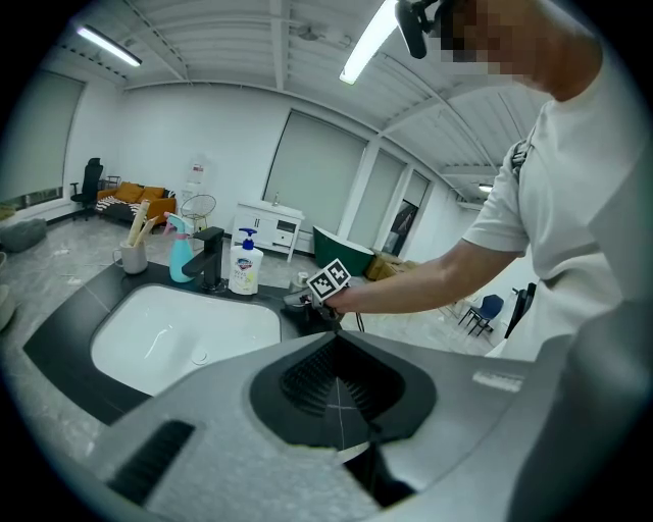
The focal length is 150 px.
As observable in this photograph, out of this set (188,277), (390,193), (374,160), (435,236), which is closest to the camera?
(188,277)

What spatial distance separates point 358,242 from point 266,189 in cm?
221.3

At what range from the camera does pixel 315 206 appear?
2933mm

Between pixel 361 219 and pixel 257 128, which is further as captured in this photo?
pixel 361 219

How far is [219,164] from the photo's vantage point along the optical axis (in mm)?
2083

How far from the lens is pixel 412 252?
3739 mm

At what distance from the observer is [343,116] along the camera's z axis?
2.27 meters

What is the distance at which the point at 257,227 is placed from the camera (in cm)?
220.4

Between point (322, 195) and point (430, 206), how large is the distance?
269.3 centimetres

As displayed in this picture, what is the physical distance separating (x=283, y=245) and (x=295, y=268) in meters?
0.43

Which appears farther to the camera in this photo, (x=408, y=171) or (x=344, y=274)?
(x=408, y=171)

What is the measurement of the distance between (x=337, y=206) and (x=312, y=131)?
5.050 ft

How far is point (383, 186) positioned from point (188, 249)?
137.77 inches

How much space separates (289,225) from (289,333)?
7.021 feet

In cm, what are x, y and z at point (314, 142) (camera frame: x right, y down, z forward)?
(-27.0, -216.4, 245.3)

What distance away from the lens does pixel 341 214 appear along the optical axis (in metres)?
3.13

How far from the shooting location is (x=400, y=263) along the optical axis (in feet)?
9.63

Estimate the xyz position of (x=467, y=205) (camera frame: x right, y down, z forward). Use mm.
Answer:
(3728, -1437, 3200)

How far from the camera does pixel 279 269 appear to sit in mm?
2219

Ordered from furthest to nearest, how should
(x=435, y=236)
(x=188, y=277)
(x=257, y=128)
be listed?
(x=435, y=236)
(x=257, y=128)
(x=188, y=277)

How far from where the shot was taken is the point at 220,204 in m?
2.34

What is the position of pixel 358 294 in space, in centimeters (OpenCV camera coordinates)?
(7.1, 8.7, 36.5)
